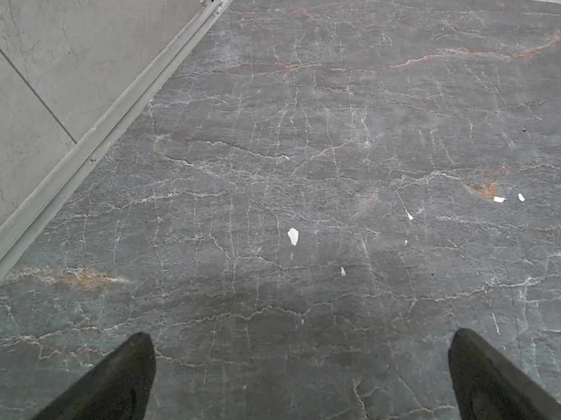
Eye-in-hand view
depth from camera for the spot at (x=22, y=304)
[1] 17.3 cm
[2] 12.3 cm
Answer: 1
What is the depth value of the spot at (x=201, y=120)?
[1] 23.4 cm
[2] 39.9 cm
Answer: 1
Estimate the depth separation of the spot at (x=157, y=14) relative to the spot at (x=305, y=64).
[1] 16.0 cm
[2] 8.7 cm
[3] 29.4 cm
Answer: 2
Can you tell how far the spot at (x=379, y=279) is from the camera?
[1] 7.7 cm
[2] 3.7 cm
[3] 16.0 cm
Answer: 3
Check whether the distance from the camera to the spot at (x=544, y=288) is below 8.6 cm.
[1] Yes
[2] No
Answer: 2
What's the z-distance of the spot at (x=258, y=351) from the camera?
[1] 24.3 cm
[2] 15.0 cm
Answer: 2
